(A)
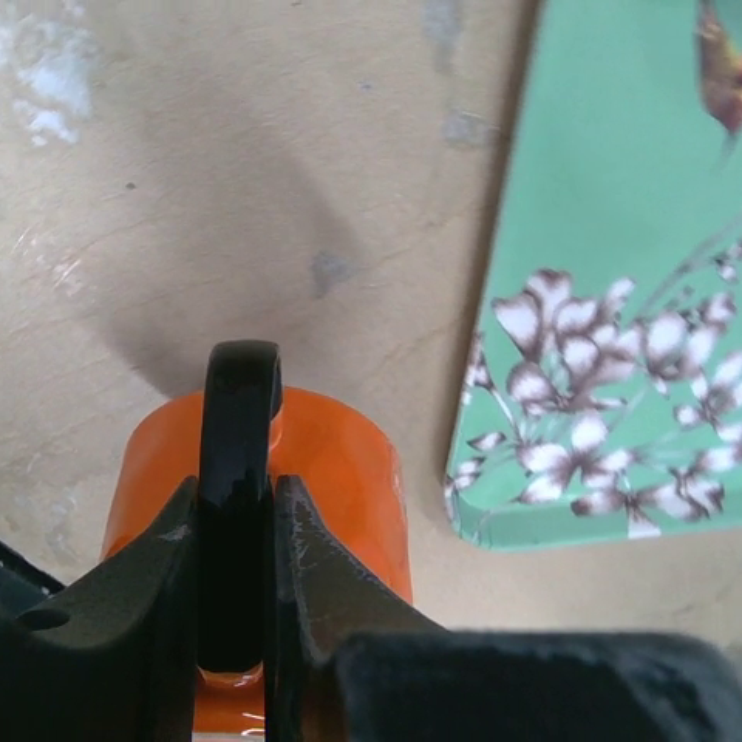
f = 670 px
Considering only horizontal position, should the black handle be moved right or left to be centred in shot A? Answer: right
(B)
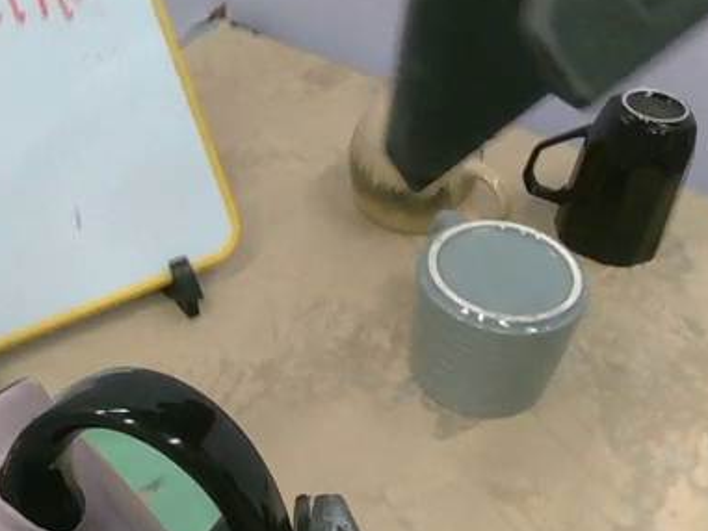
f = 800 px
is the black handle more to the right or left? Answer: left
